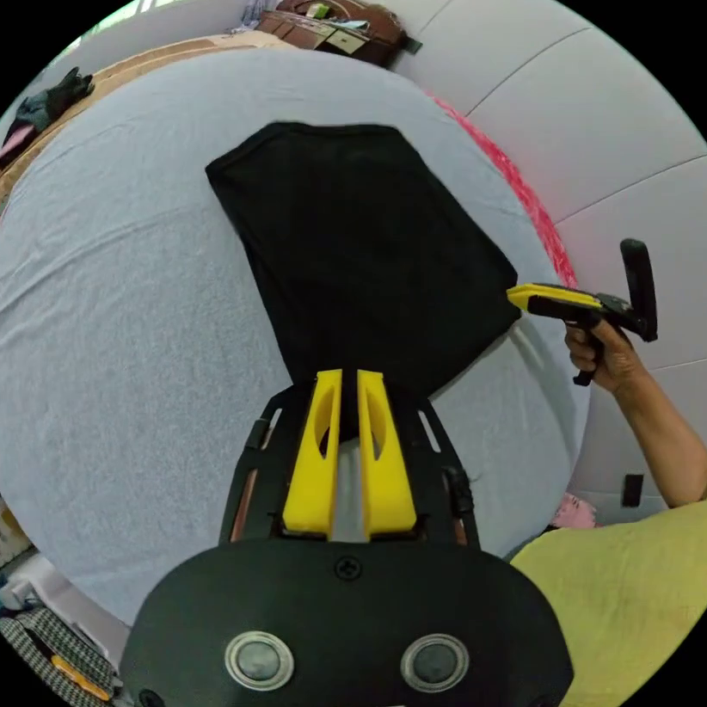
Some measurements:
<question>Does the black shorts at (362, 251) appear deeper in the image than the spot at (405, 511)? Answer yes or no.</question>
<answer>yes</answer>
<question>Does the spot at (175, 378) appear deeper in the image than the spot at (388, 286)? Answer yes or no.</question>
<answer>no</answer>
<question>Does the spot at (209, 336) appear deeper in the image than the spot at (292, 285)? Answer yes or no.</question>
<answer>no</answer>
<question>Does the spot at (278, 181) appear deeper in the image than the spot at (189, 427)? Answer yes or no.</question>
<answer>yes</answer>
